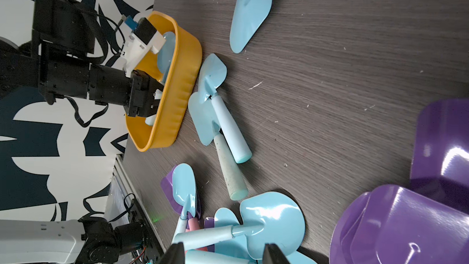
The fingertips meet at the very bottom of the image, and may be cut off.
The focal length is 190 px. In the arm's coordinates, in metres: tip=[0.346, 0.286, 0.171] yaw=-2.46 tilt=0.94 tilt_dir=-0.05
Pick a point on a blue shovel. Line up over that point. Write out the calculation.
Blue shovel: at (272, 215)
Going straight down, the gripper lands at: (332, 206)
Error right in the image ≈ -0.070 m
Error up in the image ≈ -0.020 m
Image right, in the arm's axes = (cos(yaw), sin(yaw)) = (cos(-2.46), sin(-2.46)) = (-0.777, -0.630)
Image up, in the arm's axes = (-sin(yaw), cos(yaw)) = (0.630, -0.777)
Move = error right * image right + error up * image up = -0.070 * (-0.777, -0.630) + (-0.020) * (0.630, -0.777) = (0.042, 0.060) m
Goal = tip + move = (0.346, 0.286) + (0.042, 0.060) = (0.388, 0.346) m
Length of the move = sqrt(0.042^2 + 0.060^2) = 0.073 m
Lined up to begin with (within 0.02 m)? 0.073 >= 0.02, so no
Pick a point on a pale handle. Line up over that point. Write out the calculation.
Pale handle: at (237, 144)
Going straight down, the gripper lands at: (332, 206)
Error right in the image ≈ -0.110 m
Error up in the image ≈ 0.066 m
Image right, in the arm's axes = (cos(yaw), sin(yaw)) = (cos(-2.46), sin(-2.46)) = (-0.777, -0.630)
Image up, in the arm's axes = (-sin(yaw), cos(yaw)) = (0.630, -0.777)
Move = error right * image right + error up * image up = -0.110 * (-0.777, -0.630) + 0.066 * (0.630, -0.777) = (0.127, 0.018) m
Goal = tip + move = (0.346, 0.286) + (0.127, 0.018) = (0.473, 0.304) m
Length of the move = sqrt(0.127^2 + 0.018^2) = 0.128 m
Lined up to begin with (within 0.02 m)? 0.128 >= 0.02, so no
